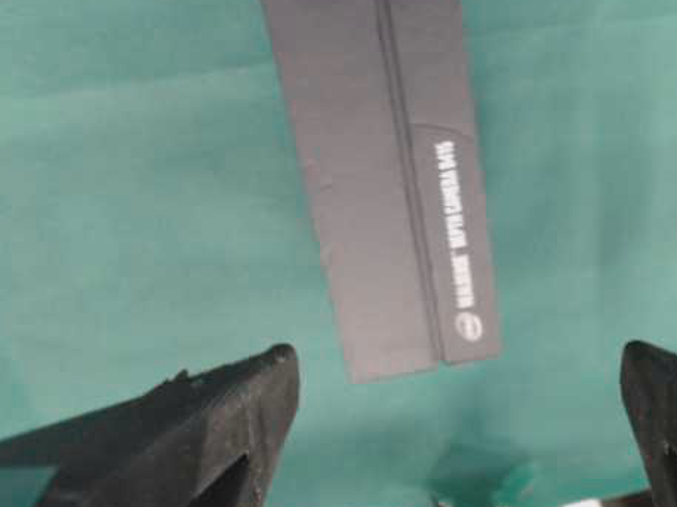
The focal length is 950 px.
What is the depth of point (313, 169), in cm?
28.2
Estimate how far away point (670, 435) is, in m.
0.146
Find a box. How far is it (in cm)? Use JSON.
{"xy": [385, 175], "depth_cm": 28.6}
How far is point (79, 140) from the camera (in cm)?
35.4
